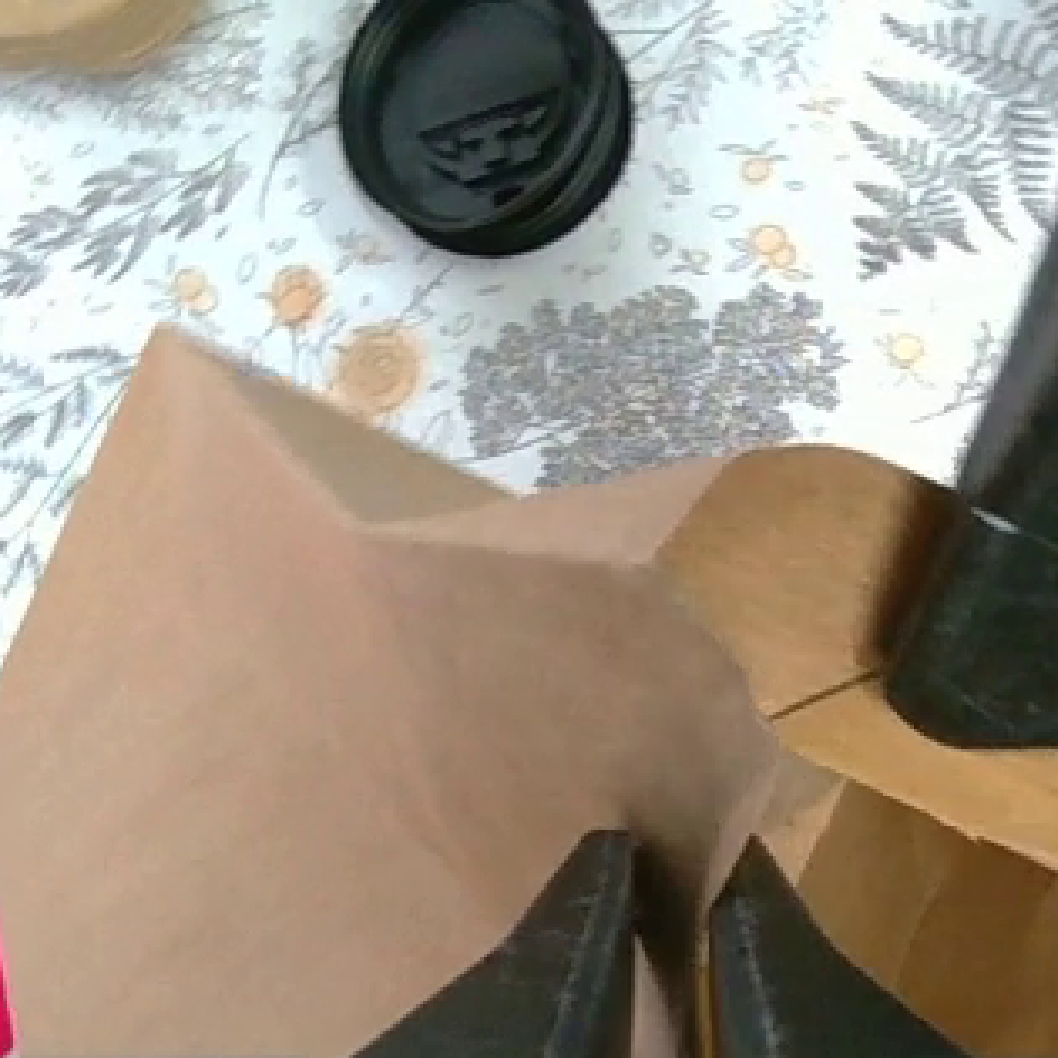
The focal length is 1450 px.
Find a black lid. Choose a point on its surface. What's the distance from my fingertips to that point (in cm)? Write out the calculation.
Where the fingertips would meet: pixel (681, 842), depth ≈ 14.9 cm
Black lid: pixel (481, 82), depth ≈ 46.8 cm
Ahead = object depth − fingertip depth = 46.8 − 14.9 = 31.9 cm
Right of the fingertips ≈ -6.9 cm
Down from the fingertips ≈ -20.7 cm
Distance = √(ahead² + right² + down²) = √(31.9² + (-6.9)² + (-20.7)²) = 38.6 cm
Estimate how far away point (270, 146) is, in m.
0.503
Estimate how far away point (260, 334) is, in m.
0.504
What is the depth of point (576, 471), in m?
0.500
